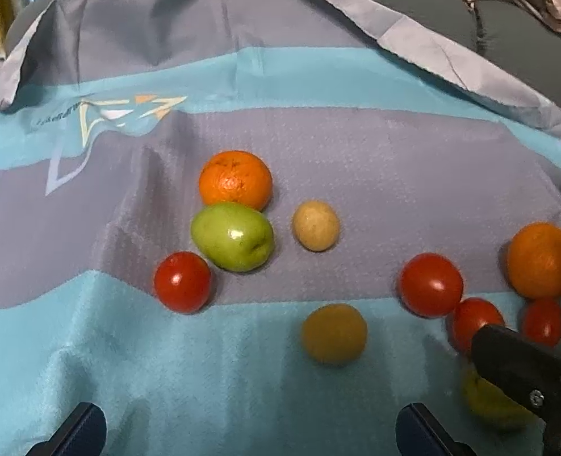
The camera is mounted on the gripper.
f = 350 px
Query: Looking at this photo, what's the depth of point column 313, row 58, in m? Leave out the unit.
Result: 0.431
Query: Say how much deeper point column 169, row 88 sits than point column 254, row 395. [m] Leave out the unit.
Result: 0.258
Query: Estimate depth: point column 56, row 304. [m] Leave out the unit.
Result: 0.132
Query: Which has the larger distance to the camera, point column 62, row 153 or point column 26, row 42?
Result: point column 26, row 42
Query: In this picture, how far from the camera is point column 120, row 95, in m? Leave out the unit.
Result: 0.382
